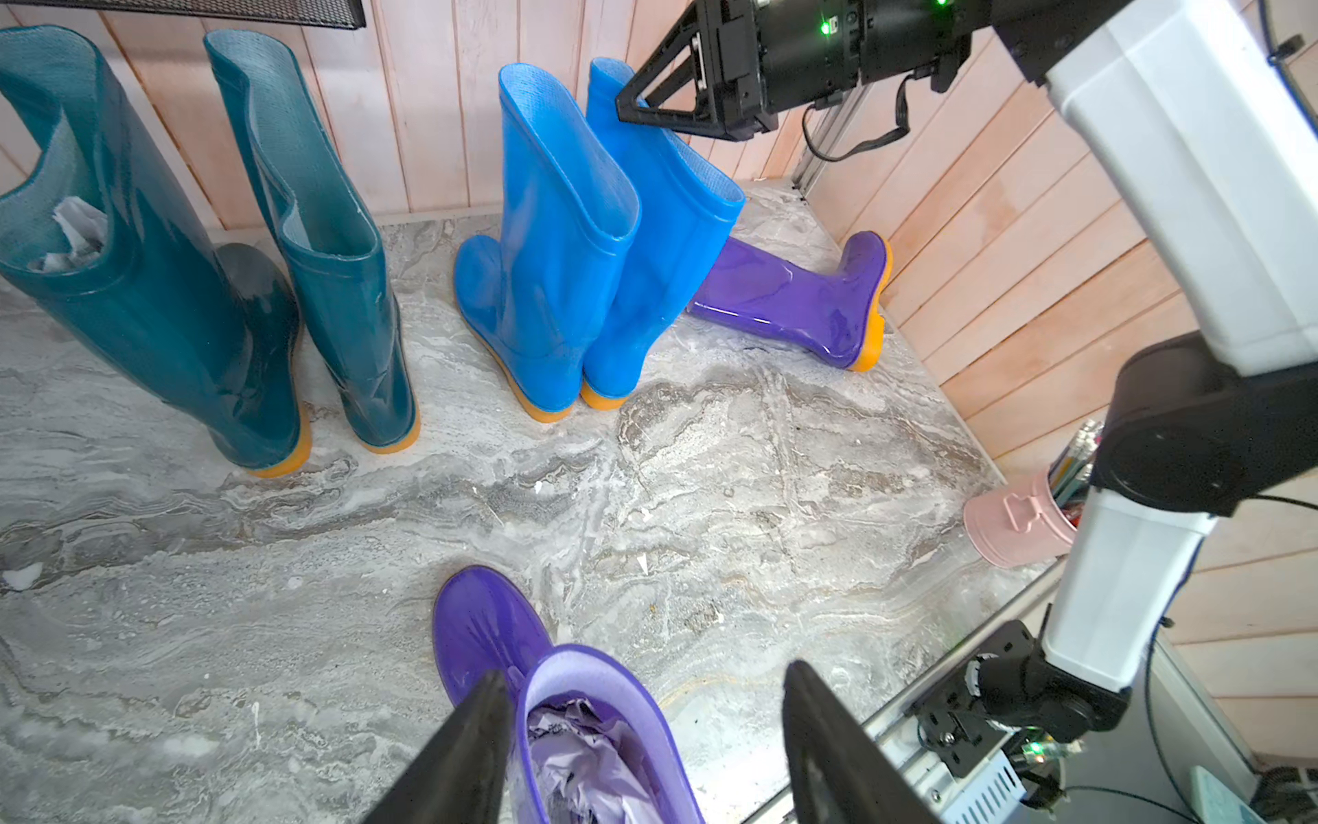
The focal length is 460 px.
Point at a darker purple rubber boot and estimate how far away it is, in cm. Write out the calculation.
Position in the image: (487, 625)
Edge pixels: (433, 640), (542, 625)
Apparent size = sqrt((542 - 433)^2 + (640 - 625)^2) = 110 px
Real size: about 8.4 cm
Distance = focal length * real size / apparent size = 460 * 8.4 / 110 = 35.1 cm
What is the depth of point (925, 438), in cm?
66.2
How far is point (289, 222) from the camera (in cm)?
22.5
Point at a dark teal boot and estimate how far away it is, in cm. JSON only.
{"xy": [318, 218], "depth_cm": 23.9}
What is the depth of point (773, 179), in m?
0.842
